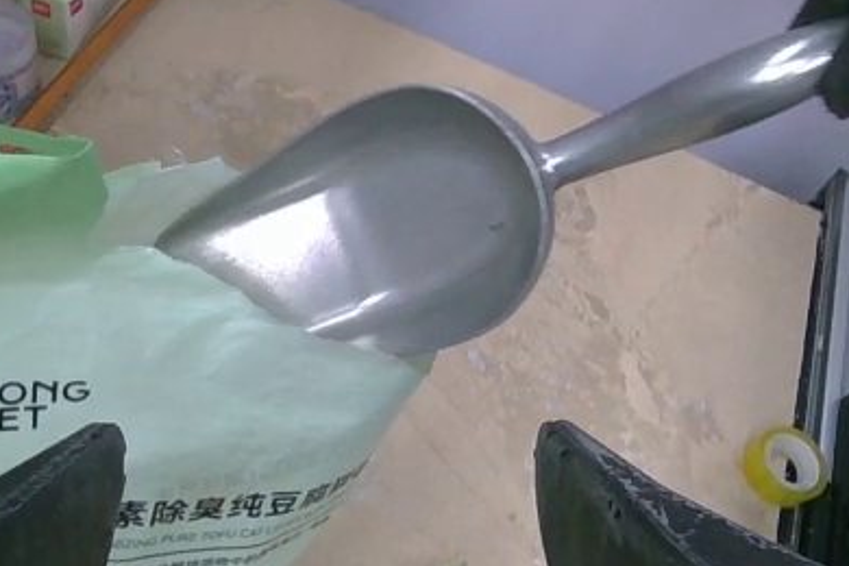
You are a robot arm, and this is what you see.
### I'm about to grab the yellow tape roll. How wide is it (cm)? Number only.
4.9

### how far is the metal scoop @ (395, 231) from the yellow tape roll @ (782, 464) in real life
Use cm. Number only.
37.0

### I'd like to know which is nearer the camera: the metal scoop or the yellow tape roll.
metal scoop

